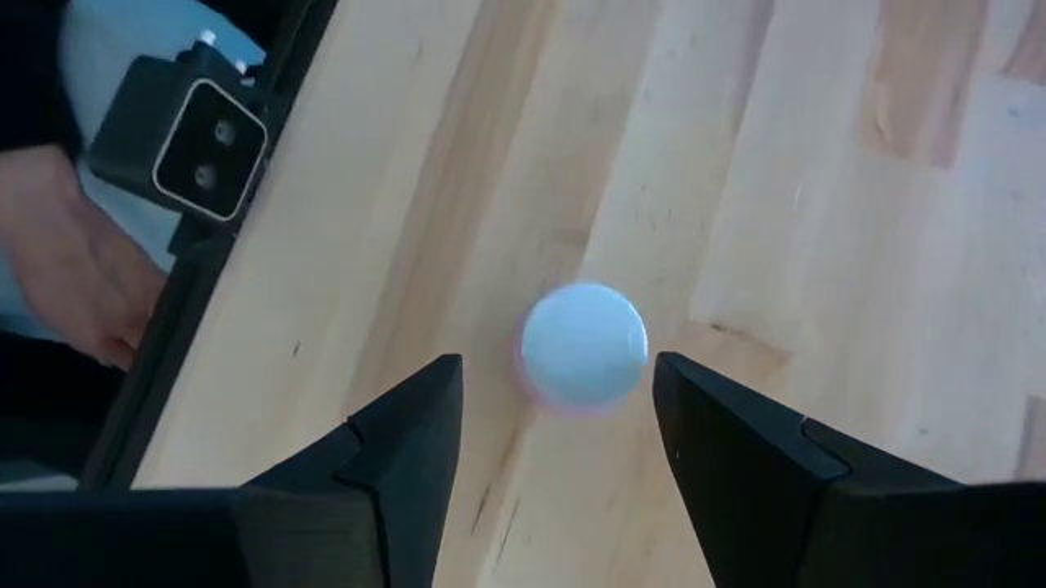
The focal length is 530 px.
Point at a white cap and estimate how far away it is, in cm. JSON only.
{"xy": [582, 358], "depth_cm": 11.3}
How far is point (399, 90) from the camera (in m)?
0.231
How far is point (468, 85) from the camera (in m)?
0.230
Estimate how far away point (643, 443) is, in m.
0.204
